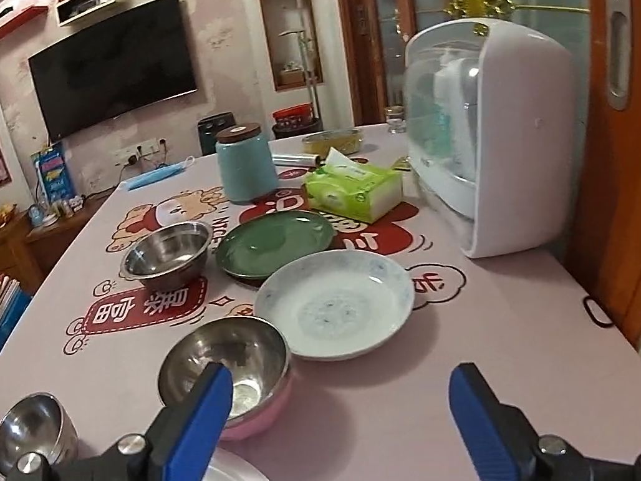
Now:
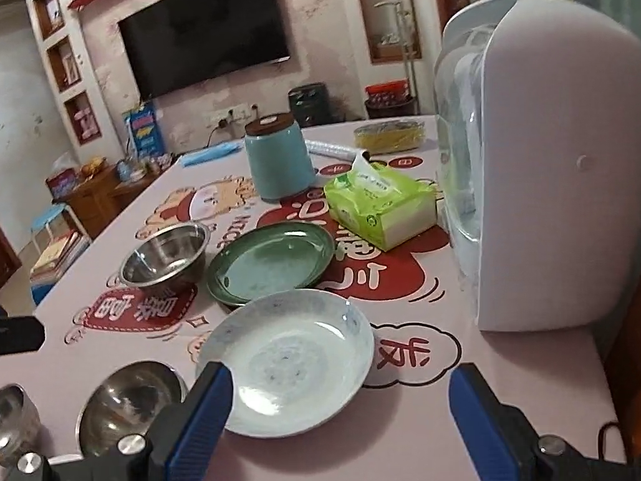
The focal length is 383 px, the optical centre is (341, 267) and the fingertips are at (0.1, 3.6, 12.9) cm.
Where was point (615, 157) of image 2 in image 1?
[555, 119]
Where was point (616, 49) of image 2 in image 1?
[553, 52]
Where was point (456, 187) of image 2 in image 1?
[441, 158]
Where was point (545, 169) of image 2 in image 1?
[517, 130]
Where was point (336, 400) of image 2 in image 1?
[390, 323]
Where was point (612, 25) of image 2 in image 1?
[546, 37]
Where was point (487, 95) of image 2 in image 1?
[483, 88]
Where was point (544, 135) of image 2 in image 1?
[517, 109]
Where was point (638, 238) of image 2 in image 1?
[571, 172]
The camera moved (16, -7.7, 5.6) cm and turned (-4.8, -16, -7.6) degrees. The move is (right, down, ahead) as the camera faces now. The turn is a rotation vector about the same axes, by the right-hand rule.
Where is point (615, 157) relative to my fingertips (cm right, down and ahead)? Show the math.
Match in image 1: (555, 119)
Lens distortion: too large to triangulate
Estimated depth ≈ 20.2 cm
Right of the camera ≈ 18.5 cm
Down from the camera ≈ -7.4 cm
From the fingertips = (right, down, depth) − fingertips = (18.5, -7.4, 20.2) − (0.1, 3.6, 12.9) = (18.4, -11.0, 7.3) cm
Between the fingers? no
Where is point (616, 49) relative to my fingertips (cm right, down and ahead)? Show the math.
Match in image 1: (553, 52)
Lens distortion: too large to triangulate
Estimated depth ≈ 16.4 cm
Right of the camera ≈ 17.3 cm
Down from the camera ≈ -13.7 cm
From the fingertips = (right, down, depth) − fingertips = (17.3, -13.7, 16.4) − (0.1, 3.6, 12.9) = (17.2, -17.3, 3.5) cm
Between the fingers? no
